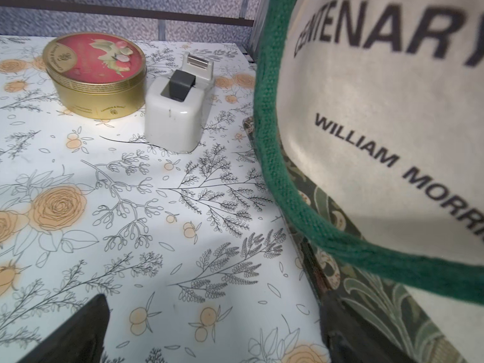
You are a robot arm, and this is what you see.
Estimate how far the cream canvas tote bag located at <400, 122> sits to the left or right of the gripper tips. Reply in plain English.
72 millimeters to the right, more or less.

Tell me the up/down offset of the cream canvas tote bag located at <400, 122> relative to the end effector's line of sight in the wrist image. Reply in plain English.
Target offset 70 millimeters up.

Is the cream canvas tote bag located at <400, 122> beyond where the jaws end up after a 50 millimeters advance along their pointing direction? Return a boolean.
false

